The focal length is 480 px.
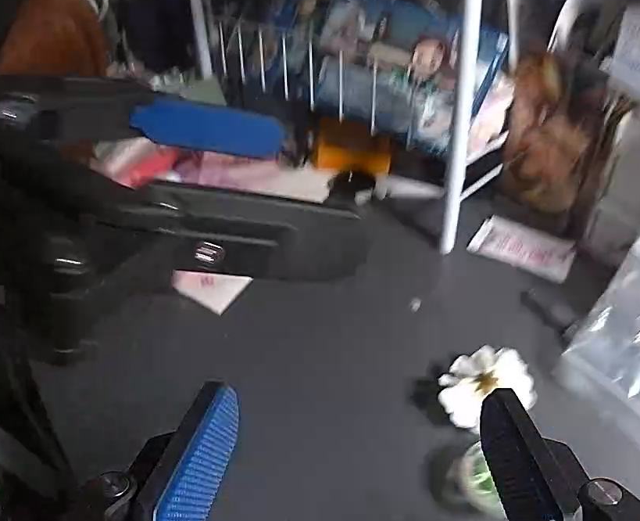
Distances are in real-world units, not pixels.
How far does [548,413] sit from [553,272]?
12.9 cm

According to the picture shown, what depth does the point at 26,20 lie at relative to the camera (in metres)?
0.264

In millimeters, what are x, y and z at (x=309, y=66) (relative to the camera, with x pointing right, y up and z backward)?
(-11, 180, -423)

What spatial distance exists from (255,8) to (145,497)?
1.653 ft

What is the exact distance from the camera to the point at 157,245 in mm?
89

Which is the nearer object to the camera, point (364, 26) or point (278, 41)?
point (364, 26)

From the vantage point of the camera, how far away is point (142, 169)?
43.3 centimetres

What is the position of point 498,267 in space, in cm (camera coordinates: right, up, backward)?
(14.3, -0.6, -36.6)

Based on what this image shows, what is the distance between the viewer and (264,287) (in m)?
0.371

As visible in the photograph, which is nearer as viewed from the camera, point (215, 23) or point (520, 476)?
point (520, 476)

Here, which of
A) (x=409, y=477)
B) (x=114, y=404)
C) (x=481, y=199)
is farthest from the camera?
(x=481, y=199)

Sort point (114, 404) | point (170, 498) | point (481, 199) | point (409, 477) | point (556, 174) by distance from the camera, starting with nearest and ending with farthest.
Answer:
1. point (170, 498)
2. point (409, 477)
3. point (114, 404)
4. point (556, 174)
5. point (481, 199)

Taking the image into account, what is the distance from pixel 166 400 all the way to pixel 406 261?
0.692ft

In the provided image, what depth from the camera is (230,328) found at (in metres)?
0.343

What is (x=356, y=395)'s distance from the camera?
0.967 feet

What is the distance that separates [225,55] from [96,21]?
0.204 metres

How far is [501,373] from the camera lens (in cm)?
26.8

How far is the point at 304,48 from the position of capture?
426 millimetres

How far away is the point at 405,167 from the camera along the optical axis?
18.81 inches

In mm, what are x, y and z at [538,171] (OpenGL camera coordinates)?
(187, 77, -379)

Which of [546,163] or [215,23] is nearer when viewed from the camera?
[546,163]

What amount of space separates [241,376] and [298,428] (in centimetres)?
5.5

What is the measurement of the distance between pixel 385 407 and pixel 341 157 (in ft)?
0.840
